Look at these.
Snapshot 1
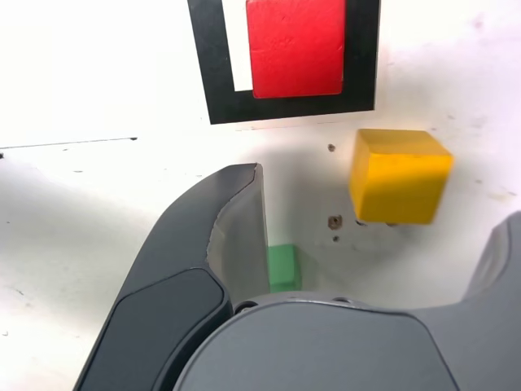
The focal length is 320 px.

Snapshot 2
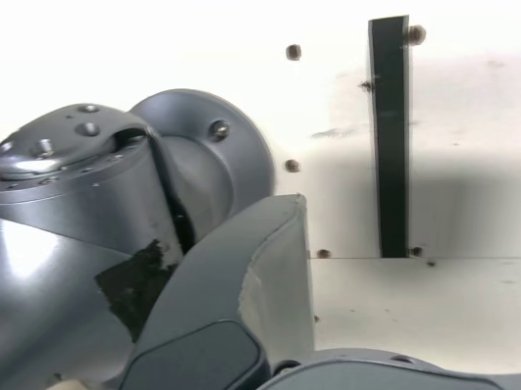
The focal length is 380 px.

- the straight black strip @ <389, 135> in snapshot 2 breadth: 1.9 centimetres
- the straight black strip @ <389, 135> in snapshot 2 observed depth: 22.4 centimetres
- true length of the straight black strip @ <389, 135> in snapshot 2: 14.8 centimetres
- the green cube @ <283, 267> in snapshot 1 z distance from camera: 21.8 centimetres
